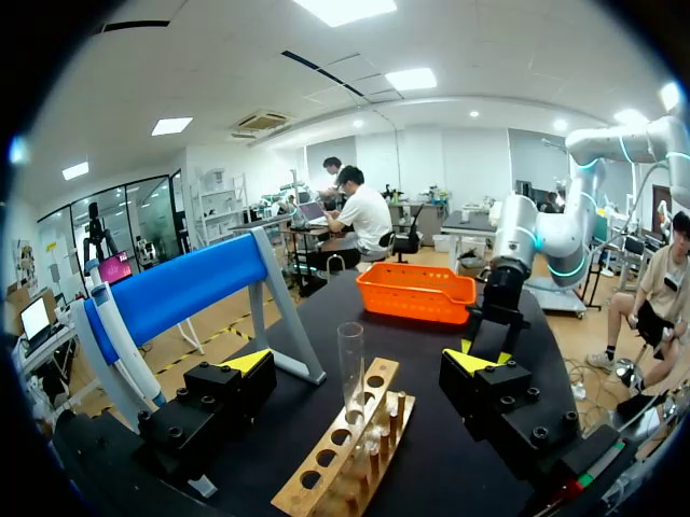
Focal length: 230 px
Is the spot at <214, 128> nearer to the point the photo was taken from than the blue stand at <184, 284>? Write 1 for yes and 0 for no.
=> 0
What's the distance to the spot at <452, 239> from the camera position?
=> Approx. 179.8 centimeters
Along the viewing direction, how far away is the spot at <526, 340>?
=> Approx. 38.4 centimeters
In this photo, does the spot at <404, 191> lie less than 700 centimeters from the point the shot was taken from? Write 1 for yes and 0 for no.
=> 1
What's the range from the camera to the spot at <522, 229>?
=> Approx. 36.6 centimeters
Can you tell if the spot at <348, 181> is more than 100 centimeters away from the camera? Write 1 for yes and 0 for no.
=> 1
